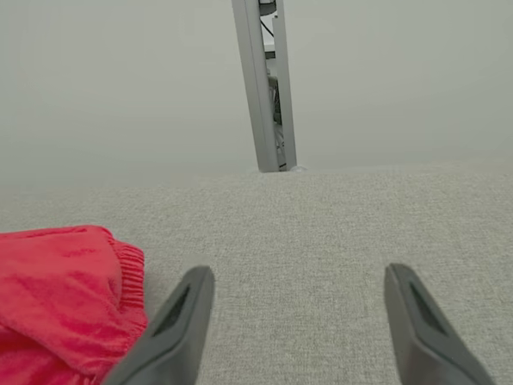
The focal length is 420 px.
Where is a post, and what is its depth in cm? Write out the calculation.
Location: (258, 34)
Opposite edges: (237, 35), (285, 30)
Size in pixels = sqrt((285 - 237)**2 + (35 - 30)**2) = 48 px
True size ~ 7.0 cm
Depth = focal length * true size / size in pixels = 420 * 7.0 / 48 = 61.2 cm
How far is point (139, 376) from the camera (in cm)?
7.4
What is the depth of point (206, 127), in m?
0.690
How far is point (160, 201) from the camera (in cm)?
37.3
